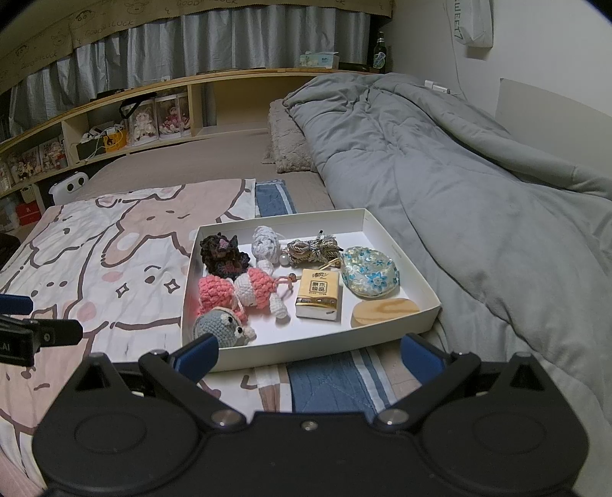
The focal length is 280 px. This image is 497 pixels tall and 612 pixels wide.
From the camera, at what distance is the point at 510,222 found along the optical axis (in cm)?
32.9

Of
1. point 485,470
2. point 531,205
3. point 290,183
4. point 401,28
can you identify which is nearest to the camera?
point 485,470

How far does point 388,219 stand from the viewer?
483 millimetres

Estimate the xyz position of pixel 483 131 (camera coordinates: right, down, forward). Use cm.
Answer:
(42.8, -33.4, 56.2)

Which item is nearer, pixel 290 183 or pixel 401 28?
pixel 290 183

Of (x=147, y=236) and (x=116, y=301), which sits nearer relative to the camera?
(x=116, y=301)

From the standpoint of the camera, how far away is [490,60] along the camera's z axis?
64.4 centimetres

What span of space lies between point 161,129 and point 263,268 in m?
1.172

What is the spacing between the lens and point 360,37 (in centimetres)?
118.3

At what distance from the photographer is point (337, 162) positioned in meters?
0.675

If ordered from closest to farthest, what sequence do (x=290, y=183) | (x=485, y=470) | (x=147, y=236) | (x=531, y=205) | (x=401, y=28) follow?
(x=485, y=470), (x=531, y=205), (x=147, y=236), (x=290, y=183), (x=401, y=28)

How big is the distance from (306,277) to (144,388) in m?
0.329

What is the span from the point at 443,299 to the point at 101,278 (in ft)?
1.856

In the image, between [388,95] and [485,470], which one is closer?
[485,470]

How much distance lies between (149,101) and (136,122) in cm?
12.1

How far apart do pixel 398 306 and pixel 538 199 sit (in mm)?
340

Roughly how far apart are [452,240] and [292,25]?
1448 millimetres

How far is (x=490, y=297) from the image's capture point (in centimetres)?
27.1

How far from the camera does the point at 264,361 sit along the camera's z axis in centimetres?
30.5

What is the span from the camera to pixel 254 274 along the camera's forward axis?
363mm

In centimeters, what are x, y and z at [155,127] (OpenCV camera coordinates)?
(-76.4, -66.6, 110.9)

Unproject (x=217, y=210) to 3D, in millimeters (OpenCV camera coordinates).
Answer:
(-215, -124, 611)

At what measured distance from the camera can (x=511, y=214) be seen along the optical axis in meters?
0.348
